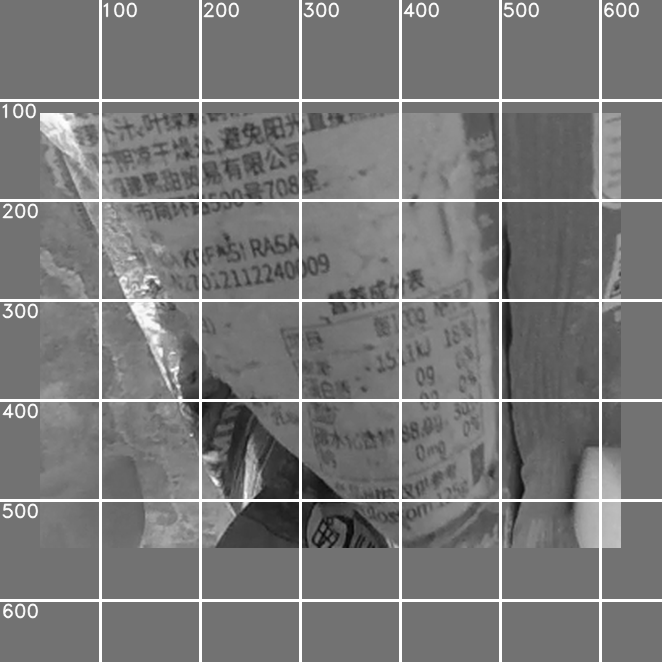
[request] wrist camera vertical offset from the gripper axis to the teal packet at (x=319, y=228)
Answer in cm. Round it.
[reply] That's 5 cm up, gripper frame.
